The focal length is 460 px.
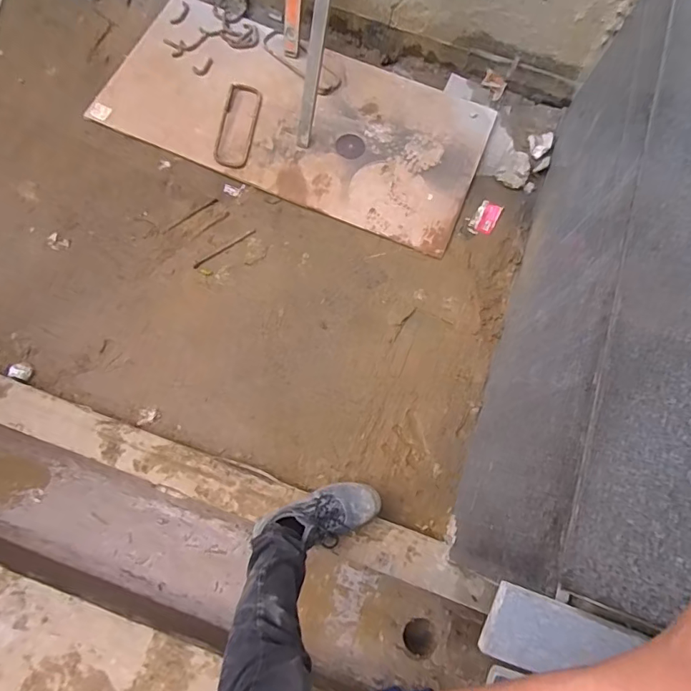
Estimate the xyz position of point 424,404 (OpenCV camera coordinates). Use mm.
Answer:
(224, 167, 1311)

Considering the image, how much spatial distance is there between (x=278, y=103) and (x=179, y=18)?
1.649 feet

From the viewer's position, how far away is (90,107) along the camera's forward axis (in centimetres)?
151.2

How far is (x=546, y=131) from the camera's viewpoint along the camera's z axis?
1682mm

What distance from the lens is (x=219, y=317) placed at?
135.8cm

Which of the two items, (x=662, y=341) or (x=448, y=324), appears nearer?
(x=662, y=341)

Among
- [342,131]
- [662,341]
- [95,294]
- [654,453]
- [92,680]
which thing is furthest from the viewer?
[342,131]

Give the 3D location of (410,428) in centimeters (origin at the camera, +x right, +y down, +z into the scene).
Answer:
(18.2, 23.0, 128.8)

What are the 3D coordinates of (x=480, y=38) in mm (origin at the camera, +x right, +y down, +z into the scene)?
(447, -1019, 1534)

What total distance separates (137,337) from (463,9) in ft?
4.742

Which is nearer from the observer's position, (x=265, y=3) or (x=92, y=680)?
(x=92, y=680)

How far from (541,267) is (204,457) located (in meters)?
0.998

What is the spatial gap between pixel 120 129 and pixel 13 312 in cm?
67.4

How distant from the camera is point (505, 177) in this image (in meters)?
1.544

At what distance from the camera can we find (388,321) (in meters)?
1.369

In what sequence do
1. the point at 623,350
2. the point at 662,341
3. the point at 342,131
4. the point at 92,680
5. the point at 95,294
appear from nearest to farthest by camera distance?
1. the point at 662,341
2. the point at 623,350
3. the point at 92,680
4. the point at 95,294
5. the point at 342,131

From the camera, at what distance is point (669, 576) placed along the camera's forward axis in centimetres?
45.3

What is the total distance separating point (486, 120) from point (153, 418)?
1460mm

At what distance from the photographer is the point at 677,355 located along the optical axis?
56.3 centimetres

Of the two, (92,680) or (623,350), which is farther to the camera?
(92,680)

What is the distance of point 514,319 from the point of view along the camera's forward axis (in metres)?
1.275

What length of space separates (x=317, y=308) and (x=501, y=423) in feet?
1.991

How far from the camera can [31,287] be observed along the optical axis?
1.342 metres
